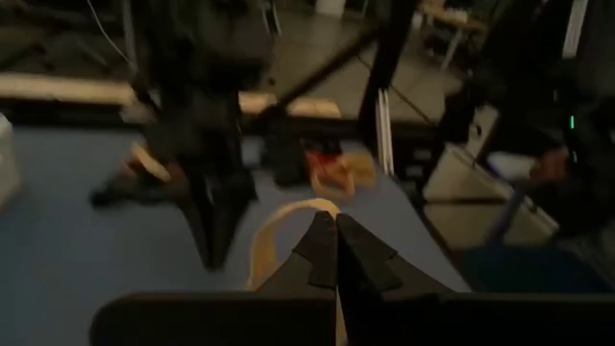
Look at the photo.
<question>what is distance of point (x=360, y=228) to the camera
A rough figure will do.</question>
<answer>about 9 cm</answer>
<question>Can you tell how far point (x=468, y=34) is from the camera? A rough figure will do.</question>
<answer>about 418 cm</answer>
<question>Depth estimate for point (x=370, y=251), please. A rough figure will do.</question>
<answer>about 8 cm</answer>
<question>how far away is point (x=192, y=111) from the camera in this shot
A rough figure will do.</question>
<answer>about 24 cm</answer>
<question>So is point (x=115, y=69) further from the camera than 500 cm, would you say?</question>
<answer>no</answer>
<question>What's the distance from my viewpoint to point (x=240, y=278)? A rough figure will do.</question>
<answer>about 33 cm</answer>
